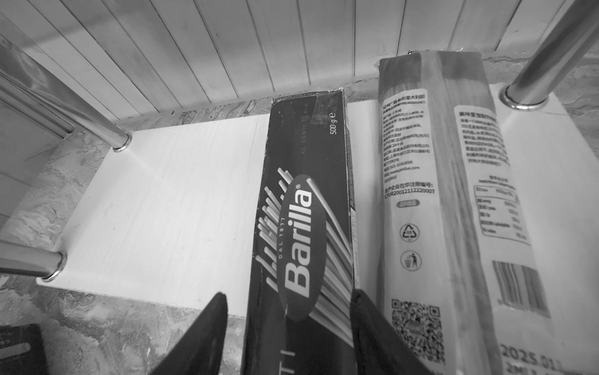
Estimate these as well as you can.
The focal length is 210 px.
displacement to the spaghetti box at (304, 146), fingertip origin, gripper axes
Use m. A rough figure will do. About 0.02 m right, 0.04 m up and 0.10 m forward.
